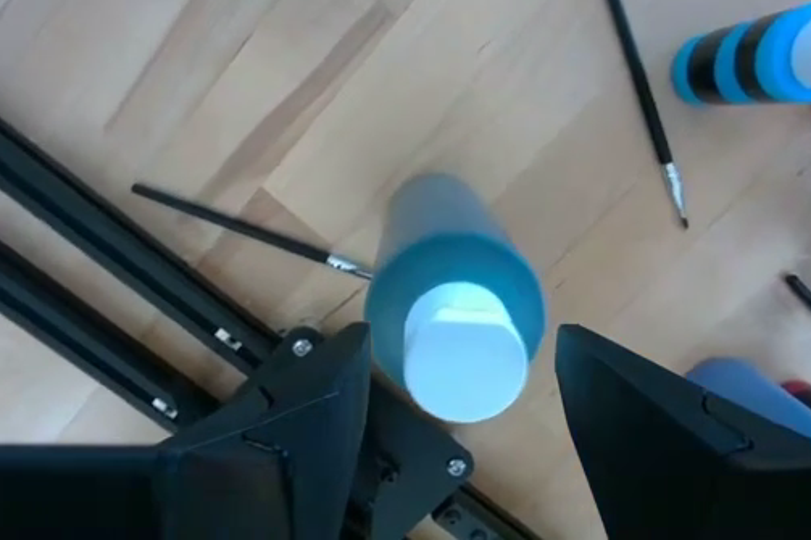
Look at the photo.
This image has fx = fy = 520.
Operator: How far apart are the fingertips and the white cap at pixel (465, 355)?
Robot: approx 0.003 m
